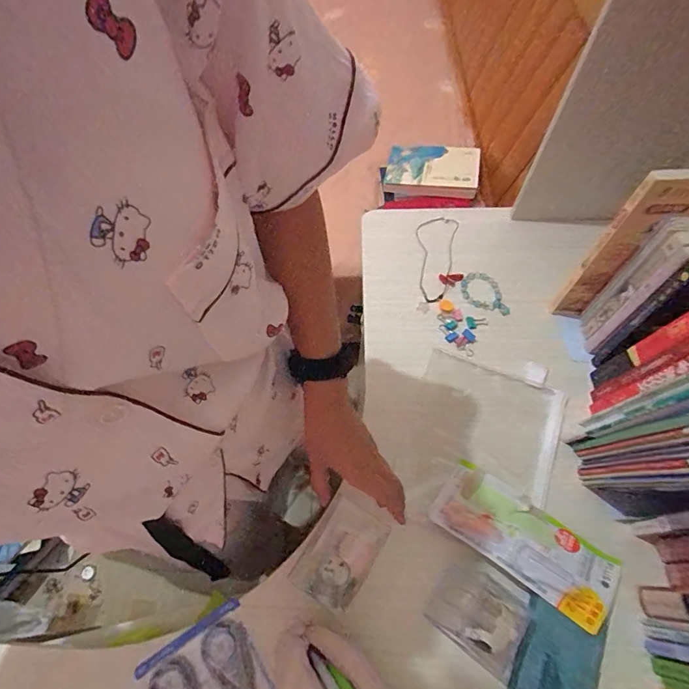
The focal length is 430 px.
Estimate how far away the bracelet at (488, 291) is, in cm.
70.6
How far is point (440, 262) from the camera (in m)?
0.74
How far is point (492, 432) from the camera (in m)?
0.60
